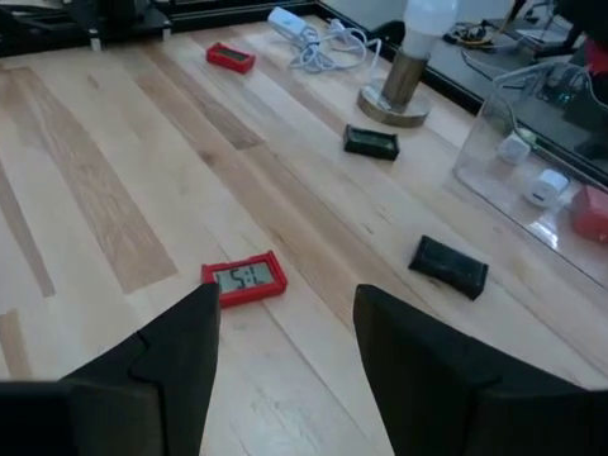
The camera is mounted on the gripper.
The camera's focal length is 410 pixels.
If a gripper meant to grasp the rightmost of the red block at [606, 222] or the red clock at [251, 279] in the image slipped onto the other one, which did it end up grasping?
the red clock

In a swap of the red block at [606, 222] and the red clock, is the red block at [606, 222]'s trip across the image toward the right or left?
left

